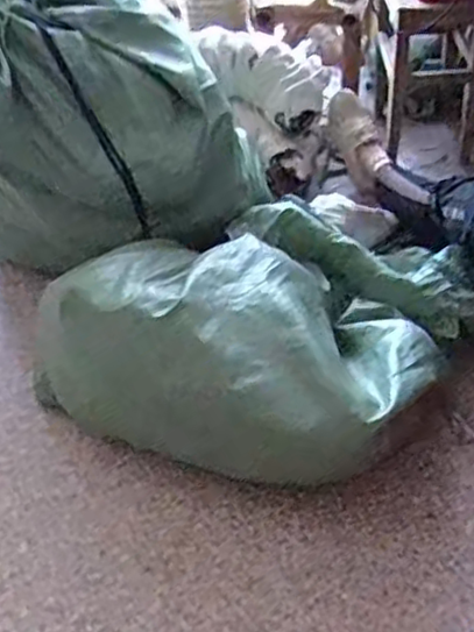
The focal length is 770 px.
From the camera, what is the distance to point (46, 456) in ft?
4.327

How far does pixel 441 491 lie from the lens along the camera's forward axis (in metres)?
1.161

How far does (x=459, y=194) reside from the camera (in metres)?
1.349

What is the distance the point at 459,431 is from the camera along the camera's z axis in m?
1.213

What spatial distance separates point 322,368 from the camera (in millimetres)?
1119

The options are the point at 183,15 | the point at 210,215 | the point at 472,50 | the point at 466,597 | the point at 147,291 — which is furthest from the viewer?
the point at 183,15

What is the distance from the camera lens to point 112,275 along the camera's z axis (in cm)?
121.9

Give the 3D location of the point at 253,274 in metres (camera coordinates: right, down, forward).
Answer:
(0.028, -0.065, 1.227)

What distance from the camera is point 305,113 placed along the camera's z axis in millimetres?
1764

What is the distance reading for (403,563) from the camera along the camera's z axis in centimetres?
108.2

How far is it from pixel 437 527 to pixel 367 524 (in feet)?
0.343

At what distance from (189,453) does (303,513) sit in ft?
0.652

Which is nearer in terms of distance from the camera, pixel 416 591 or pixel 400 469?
pixel 416 591

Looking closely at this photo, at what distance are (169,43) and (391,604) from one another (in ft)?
3.260

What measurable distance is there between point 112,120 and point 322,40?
925 mm

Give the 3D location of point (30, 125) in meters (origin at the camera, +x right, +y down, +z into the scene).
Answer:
(-0.329, -0.309, 1.327)

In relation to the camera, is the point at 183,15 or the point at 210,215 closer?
the point at 210,215

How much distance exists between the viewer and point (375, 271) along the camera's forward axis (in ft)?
4.294

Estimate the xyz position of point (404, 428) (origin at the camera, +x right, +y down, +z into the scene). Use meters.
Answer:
(0.271, 0.183, 1.217)

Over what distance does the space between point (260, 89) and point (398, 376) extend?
872 mm

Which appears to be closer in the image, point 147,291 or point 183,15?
point 147,291

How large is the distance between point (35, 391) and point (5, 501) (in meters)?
0.223

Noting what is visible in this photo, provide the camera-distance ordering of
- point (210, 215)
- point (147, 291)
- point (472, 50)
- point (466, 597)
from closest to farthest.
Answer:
1. point (466, 597)
2. point (147, 291)
3. point (210, 215)
4. point (472, 50)
